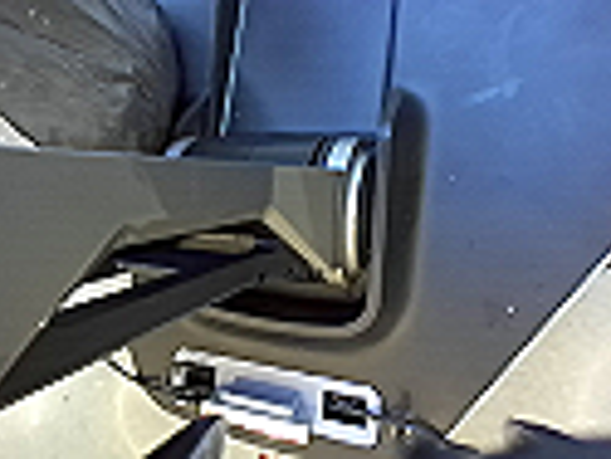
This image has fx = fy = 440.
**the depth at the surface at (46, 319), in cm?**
It's roughly 13 cm from the lens.

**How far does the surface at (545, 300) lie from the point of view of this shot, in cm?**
Roughly 34 cm from the viewpoint.

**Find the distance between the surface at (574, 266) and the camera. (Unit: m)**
I'd say 0.33 m.

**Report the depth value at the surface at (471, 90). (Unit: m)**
That's 0.34 m.

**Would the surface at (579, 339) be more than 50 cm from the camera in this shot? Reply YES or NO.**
YES

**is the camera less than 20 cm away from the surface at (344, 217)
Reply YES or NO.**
NO

